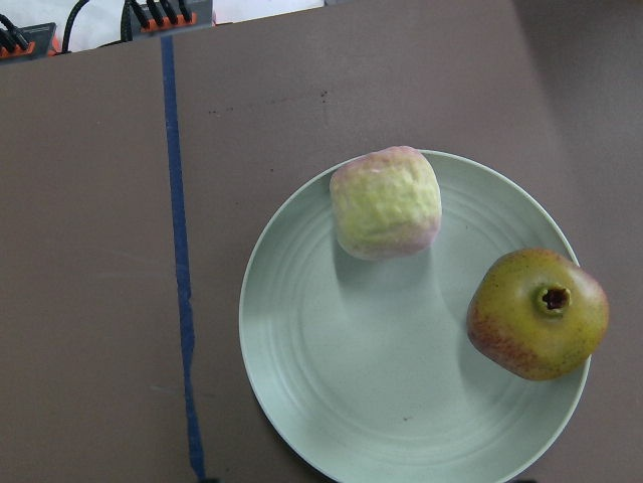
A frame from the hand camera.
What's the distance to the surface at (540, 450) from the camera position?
about 28 centimetres

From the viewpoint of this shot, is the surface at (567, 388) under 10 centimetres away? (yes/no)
no

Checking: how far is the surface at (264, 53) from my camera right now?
about 38 centimetres

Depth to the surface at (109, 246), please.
about 36 centimetres

